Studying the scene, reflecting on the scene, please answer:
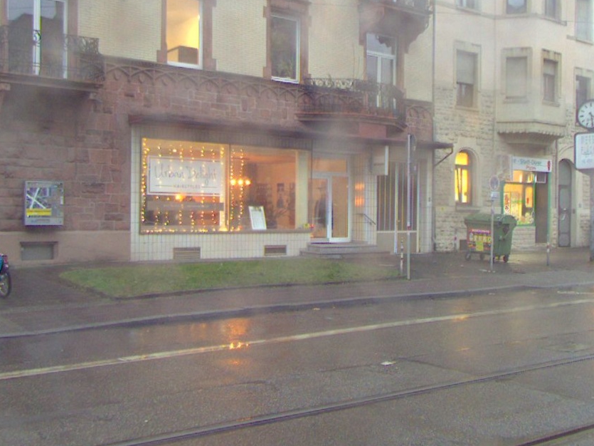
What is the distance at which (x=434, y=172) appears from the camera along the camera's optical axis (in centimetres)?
2527

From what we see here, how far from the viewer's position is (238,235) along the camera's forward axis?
65.7 feet

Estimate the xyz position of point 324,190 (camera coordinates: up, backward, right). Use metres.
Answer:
(1.01, -22.78, 0.88)

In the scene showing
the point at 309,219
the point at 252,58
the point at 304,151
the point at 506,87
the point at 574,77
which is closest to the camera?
the point at 252,58

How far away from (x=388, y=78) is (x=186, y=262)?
11.9 m

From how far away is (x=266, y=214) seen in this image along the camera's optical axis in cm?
2488

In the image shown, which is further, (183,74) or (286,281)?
(183,74)

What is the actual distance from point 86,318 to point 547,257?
16.3 meters

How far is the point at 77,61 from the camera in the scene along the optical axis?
16.9m

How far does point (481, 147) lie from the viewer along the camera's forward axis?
26.8m

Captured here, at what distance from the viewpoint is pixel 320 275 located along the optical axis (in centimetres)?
1460

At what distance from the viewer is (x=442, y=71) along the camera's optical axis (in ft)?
83.5

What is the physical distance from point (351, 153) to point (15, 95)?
36.5ft

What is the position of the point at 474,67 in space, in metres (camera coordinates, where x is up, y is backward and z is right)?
(5.58, -26.49, 6.58)

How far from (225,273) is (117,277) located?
211 cm

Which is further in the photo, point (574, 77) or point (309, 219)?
point (574, 77)

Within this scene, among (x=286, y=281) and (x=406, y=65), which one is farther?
(x=406, y=65)

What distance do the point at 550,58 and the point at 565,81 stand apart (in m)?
2.91

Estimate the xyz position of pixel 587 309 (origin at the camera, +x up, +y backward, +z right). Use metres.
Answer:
(-1.28, -11.22, 4.49)

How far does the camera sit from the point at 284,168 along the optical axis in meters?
26.5

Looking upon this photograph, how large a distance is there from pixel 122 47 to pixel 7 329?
9146mm

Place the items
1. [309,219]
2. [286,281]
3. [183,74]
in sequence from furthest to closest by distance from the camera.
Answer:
[309,219] > [183,74] > [286,281]

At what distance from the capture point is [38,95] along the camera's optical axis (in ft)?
54.1
